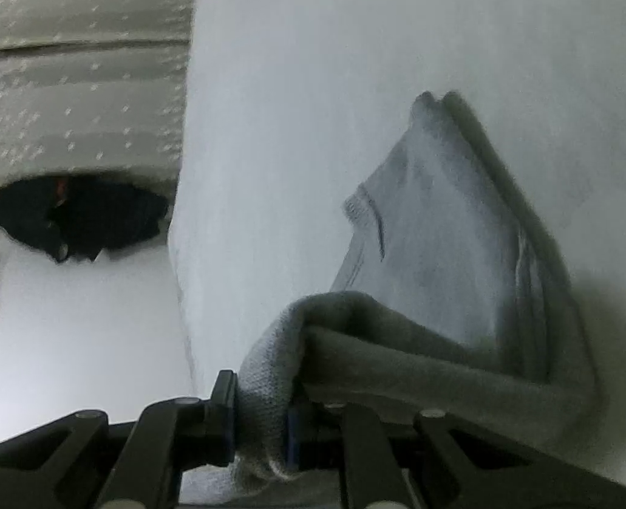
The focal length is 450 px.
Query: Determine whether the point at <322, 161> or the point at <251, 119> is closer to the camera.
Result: The point at <322, 161>
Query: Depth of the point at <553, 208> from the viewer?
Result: 0.16m
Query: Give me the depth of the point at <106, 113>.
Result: 2.23m
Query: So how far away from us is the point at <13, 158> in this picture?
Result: 2.18m
